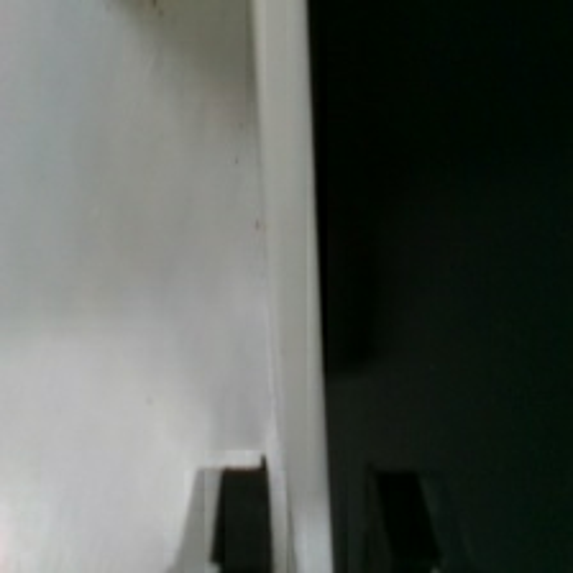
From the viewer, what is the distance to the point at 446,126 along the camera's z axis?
0.083m

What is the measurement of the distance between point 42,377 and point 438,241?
0.086 m

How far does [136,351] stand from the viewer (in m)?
0.088

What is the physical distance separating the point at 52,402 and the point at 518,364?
0.105 meters

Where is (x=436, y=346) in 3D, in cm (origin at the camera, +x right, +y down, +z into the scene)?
(3.3, 0.8, 9.2)

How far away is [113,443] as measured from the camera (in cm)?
9.1

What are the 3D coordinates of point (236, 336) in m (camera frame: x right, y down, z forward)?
(-0.012, 0.007, 0.091)

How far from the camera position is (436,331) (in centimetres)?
9.1

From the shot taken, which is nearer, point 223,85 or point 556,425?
point 223,85

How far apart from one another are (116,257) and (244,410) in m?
0.032

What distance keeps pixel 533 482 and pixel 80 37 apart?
4.63 inches

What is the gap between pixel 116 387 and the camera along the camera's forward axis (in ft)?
0.291

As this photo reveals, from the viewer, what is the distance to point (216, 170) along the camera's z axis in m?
0.083

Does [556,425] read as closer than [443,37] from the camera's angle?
No

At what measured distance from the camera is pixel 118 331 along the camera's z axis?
8.7 cm

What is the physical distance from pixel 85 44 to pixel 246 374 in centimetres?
4.9

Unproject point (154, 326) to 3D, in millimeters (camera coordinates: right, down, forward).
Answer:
(-29, 5, 88)

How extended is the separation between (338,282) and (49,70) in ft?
0.198

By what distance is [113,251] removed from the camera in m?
0.083

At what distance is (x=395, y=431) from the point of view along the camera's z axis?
94mm
